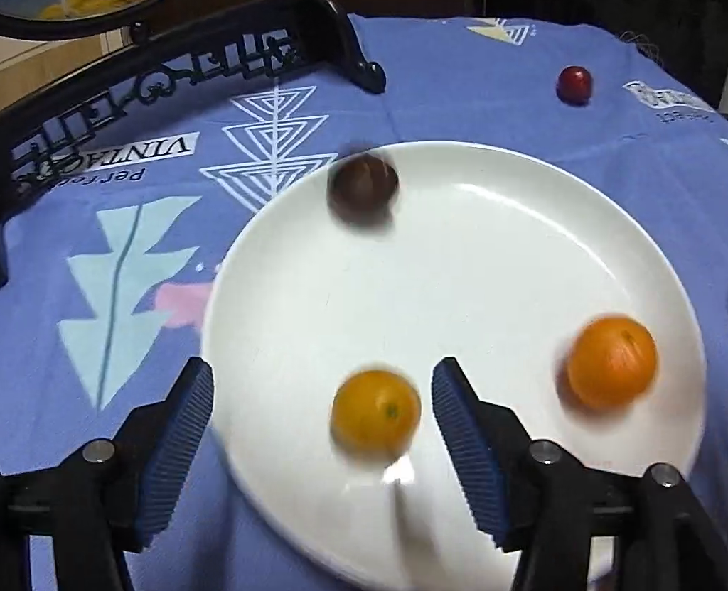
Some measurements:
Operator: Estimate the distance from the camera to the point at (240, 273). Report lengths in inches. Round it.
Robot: 8 in.
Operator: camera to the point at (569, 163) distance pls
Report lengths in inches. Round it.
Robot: 12 in.
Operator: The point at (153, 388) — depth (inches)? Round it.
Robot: 8 in.
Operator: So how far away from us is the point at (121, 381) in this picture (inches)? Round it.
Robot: 8 in.
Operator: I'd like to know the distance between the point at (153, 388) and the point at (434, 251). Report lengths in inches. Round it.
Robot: 7 in.
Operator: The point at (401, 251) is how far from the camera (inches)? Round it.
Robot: 10 in.
